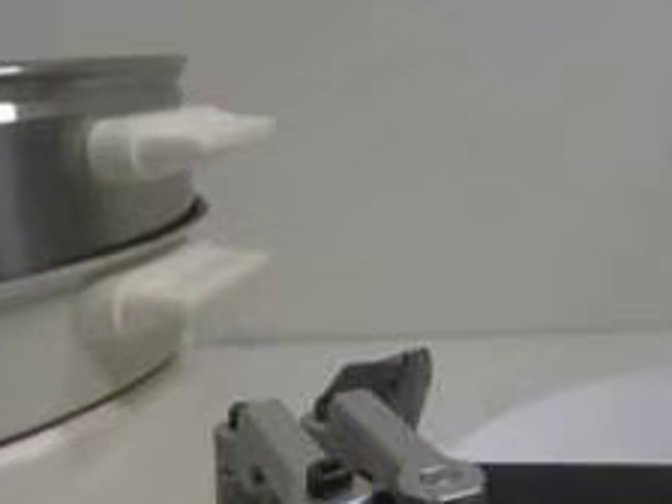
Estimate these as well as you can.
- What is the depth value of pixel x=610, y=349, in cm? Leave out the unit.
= 67.7
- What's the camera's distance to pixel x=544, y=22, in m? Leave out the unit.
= 0.678
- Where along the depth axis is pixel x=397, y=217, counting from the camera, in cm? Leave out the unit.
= 74.1
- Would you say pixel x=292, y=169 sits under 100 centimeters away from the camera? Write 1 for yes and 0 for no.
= 1
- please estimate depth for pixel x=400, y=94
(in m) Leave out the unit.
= 0.719
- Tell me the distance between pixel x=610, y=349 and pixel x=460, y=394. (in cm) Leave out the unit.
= 12.1
